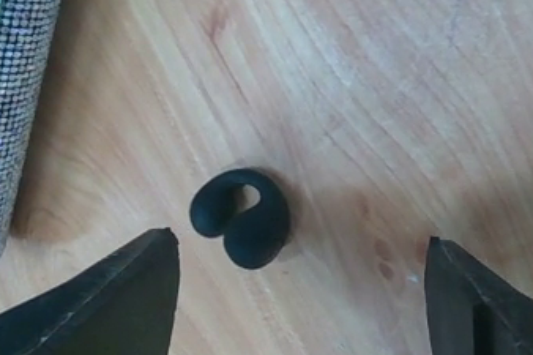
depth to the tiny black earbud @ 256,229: 168 mm.
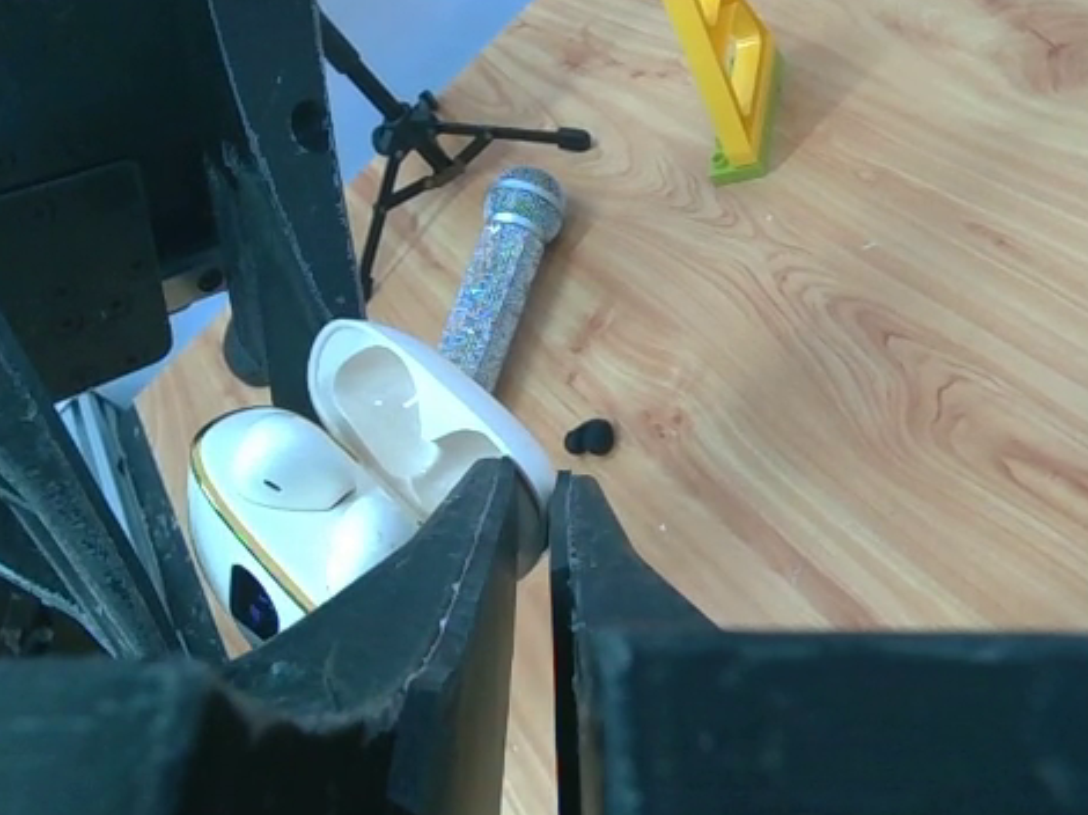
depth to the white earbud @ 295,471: 149 mm.
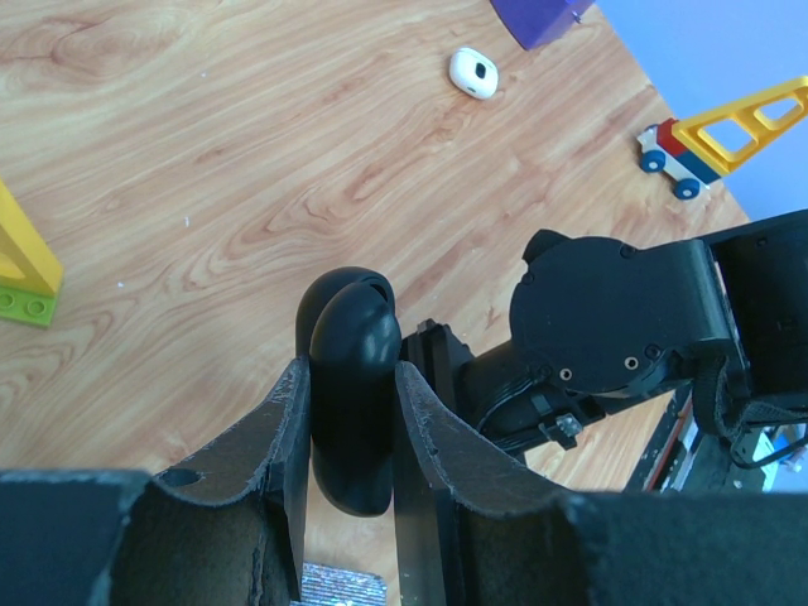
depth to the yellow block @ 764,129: 586 mm.
